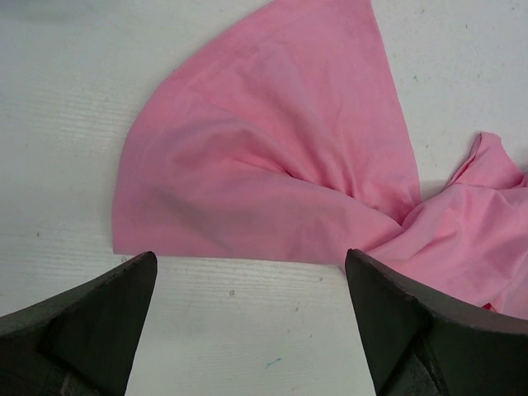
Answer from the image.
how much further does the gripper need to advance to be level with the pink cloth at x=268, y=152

135 millimeters more.

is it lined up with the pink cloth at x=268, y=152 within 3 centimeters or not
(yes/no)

No

